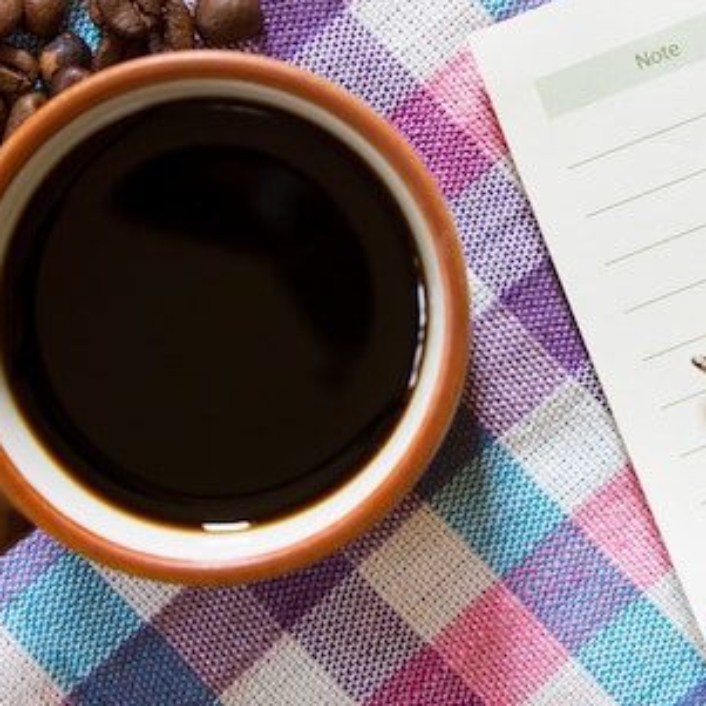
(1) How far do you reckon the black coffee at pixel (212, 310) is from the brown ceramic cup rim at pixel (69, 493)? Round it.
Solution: The direct distance between the black coffee at pixel (212, 310) and the brown ceramic cup rim at pixel (69, 493) works out to 4 centimeters.
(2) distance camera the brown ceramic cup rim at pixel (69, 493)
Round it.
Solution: The brown ceramic cup rim at pixel (69, 493) is at a depth of 35 centimeters.
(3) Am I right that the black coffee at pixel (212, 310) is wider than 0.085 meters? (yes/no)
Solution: No.
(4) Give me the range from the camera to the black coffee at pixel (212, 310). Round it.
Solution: Looking through the camera, the black coffee at pixel (212, 310) is about 36 centimeters away.
